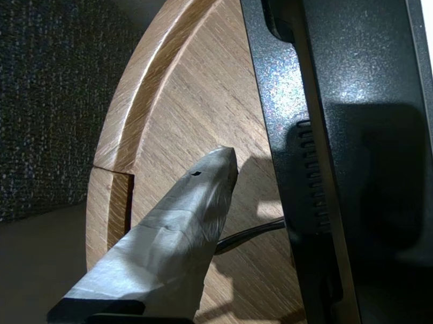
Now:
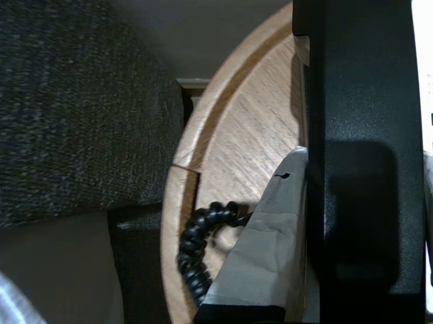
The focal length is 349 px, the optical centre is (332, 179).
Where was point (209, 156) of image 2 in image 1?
[143, 153]
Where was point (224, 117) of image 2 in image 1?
[159, 99]
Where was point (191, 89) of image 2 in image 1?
hidden
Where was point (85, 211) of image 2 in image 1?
[47, 210]
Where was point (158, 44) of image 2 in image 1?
[132, 8]
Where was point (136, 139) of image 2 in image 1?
hidden
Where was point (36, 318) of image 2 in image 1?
out of view
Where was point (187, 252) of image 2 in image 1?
hidden
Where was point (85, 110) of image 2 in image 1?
[30, 92]
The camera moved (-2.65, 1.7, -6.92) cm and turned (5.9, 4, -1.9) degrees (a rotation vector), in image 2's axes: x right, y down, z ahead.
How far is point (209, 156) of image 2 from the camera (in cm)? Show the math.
In image 1: (143, 153)
Lens distortion: small
Corrected for the turn = (143, 153) rotated by (-5.9, -4, 1.9) degrees = (111, 182)
Parallax in x = 111 − 209 = -98 px
Pixels from centre = 111 − 332 = -221 px
Depth = (focal length × move right − pixels from centre × move ahead) ÷ parallax = (349 × (-2.65) − (-221) × (-6.92)) ÷ (-98) = (-924.85 − 1529.32) ÷ (-98) = -2454.17 ÷ (-98) = 25.0 cm
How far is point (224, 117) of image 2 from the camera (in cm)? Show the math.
In image 1: (159, 99)
Lens distortion: small
Corrected for the turn = (159, 99) rotated by (-5.9, -4, 1.9) degrees = (133, 128)
Parallax in x = 133 − 224 = -91 px
Pixels from centre = 133 − 332 = -199 px
Depth = (focal length × move right − pixels from centre × move ahead) ÷ parallax = (349 × (-2.65) − (-199) × (-6.92)) ÷ (-91) = (-924.85 − 1377.08) ÷ (-91) = -2301.93 ÷ (-91) = 25.3 cm
